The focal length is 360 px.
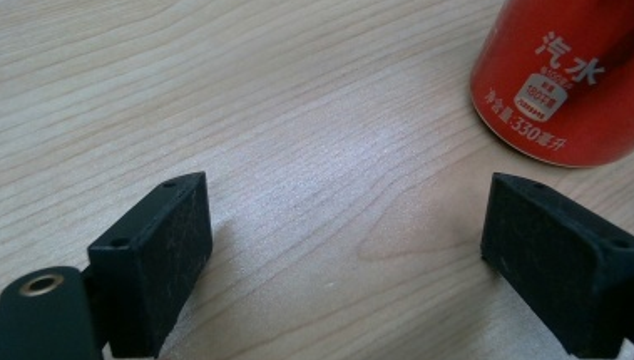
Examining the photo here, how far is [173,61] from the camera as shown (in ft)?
0.448

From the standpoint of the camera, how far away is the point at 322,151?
118 millimetres

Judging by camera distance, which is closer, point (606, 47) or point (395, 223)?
point (606, 47)

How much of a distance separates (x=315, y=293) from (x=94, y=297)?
54 millimetres

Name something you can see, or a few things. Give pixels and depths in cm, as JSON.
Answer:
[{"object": "can", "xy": [574, 66], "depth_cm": 8.7}]

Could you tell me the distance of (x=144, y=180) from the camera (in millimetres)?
113

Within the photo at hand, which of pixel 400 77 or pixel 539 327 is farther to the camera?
pixel 400 77

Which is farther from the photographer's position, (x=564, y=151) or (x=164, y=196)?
(x=564, y=151)

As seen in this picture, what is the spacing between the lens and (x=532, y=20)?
3.57 inches

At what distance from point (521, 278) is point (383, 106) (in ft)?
0.232

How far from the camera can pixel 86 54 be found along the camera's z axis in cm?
13.8

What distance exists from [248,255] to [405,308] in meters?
0.045

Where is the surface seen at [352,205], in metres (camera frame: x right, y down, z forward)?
(0.011, 0.008, 0.110)

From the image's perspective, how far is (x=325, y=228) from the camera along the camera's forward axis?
0.106m

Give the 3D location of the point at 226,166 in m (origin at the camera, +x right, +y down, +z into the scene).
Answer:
(-0.029, -0.004, 0.115)

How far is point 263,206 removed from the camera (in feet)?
0.358

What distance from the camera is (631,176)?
4.53 inches

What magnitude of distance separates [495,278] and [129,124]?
0.407 ft
